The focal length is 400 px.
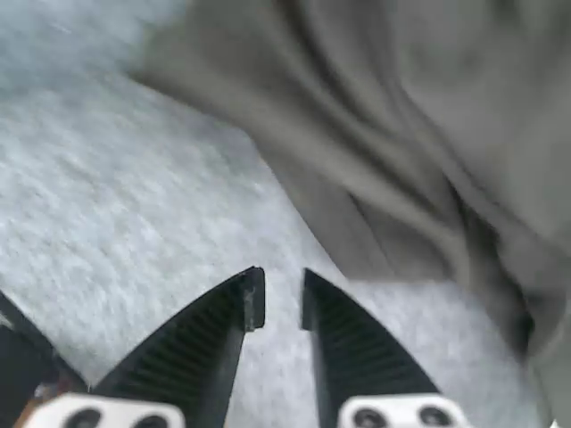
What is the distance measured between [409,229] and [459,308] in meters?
0.053

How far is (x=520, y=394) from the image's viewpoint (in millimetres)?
212

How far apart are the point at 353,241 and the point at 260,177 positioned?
0.149 feet

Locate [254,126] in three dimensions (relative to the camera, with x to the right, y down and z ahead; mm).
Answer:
(-9, -28, 134)

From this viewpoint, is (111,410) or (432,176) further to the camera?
(432,176)

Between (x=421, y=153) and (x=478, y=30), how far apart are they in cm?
4.0

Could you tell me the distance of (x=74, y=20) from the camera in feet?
0.391

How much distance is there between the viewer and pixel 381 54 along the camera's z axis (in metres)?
0.120

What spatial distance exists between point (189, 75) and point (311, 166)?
0.050m

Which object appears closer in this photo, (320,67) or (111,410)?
(111,410)

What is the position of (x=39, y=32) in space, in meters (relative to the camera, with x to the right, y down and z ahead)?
(-0.072, -0.053, 0.121)

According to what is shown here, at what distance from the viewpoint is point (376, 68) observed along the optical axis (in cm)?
12.3

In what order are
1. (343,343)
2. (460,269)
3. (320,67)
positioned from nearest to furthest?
(343,343)
(320,67)
(460,269)

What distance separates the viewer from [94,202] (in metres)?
0.156

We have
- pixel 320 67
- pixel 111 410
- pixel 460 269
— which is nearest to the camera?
pixel 111 410

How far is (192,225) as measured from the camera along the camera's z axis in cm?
16.1

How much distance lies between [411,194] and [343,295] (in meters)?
0.051

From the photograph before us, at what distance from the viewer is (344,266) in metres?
0.168

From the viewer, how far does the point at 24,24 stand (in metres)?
0.120

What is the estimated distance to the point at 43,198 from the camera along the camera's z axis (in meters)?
0.155

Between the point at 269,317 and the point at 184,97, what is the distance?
0.353ft

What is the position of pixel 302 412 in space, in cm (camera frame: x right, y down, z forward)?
(1.2, 11.5, 23.0)

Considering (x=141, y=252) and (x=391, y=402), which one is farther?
(x=141, y=252)
